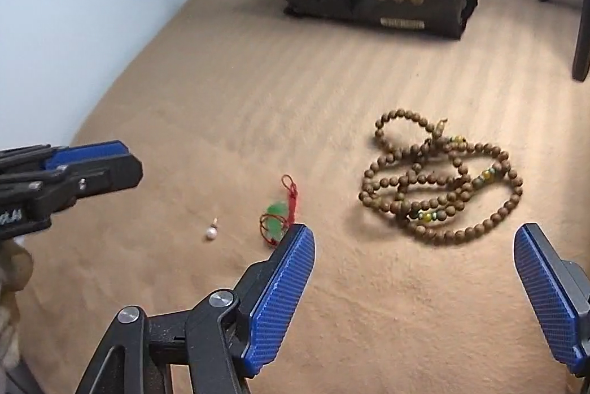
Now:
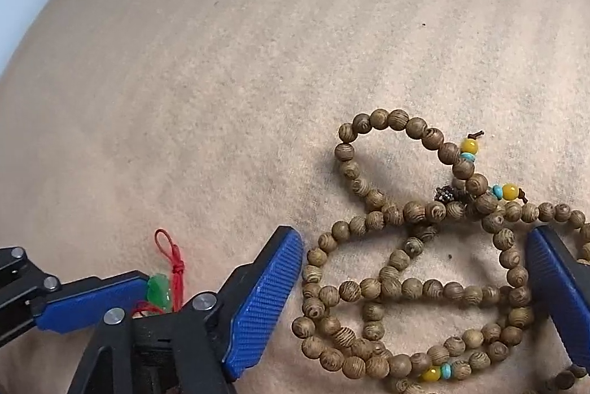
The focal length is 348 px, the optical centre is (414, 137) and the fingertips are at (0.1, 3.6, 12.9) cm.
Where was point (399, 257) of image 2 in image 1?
[410, 172]
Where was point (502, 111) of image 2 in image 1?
[457, 109]
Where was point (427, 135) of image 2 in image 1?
[420, 121]
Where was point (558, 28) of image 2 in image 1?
[490, 68]
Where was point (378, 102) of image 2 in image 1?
[396, 108]
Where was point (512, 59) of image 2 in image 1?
[463, 86]
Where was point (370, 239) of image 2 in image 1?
[395, 166]
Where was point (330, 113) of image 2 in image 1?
[374, 117]
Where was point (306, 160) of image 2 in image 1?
[364, 137]
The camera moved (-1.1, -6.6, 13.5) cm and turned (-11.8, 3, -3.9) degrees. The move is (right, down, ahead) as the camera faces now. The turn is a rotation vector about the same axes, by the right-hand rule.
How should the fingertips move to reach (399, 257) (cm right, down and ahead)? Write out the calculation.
Same point in image 1: (410, 172)
Lens distortion: small
With the camera's turn undone = (410, 172) rotated by (11.8, -3, 3.9) degrees = (392, 99)
Disparity in y = 99 - 257 = -158 px
Pixels from centre = 99 - 137 = -38 px
Depth = (focal length * move down - pixels from centre * move ahead) / disparity = (348 * (-6.6) - (-38) * 13.5) / (-158) = (-2296.8 - (-513)) / (-158) = -1783.8 / (-158) = 11.3 cm
Right of the camera ~ -0.5 cm
Down from the camera ~ 4.1 cm
From the fingertips = (right, down, depth) - fingertips = (-0.5, 4.1, 11.3) - (0.1, 3.6, 12.9) = (-0.6, 0.5, -1.6) cm
Between the fingers? yes
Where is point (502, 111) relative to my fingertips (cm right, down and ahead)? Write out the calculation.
Same point in image 1: (457, 109)
Lens distortion: small
With the camera's turn undone = (457, 109) rotated by (11.8, -3, 3.9) degrees = (444, 37)
Disparity in y = 37 - 111 = -74 px
Pixels from centre = 37 - 137 = -100 px
Depth = (focal length * move down - pixels from centre * move ahead) / disparity = (348 * (-6.6) - (-100) * 13.5) / (-74) = (-2296.8 - (-1350)) / (-74) = -946.8 / (-74) = 12.8 cm
Right of the camera = (x - centre x) * depth / focal length = (502 - 414) * 12.8 / 348 = 3.2 cm
Down from the camera = (y - centre y) * depth / focal length = (111 - 137) * 12.8 / 348 = -1.0 cm
From the fingertips = (right, down, depth) - fingertips = (3.2, -1.0, 12.8) - (0.1, 3.6, 12.9) = (3.1, -4.6, -0.1) cm
Between the fingers? no
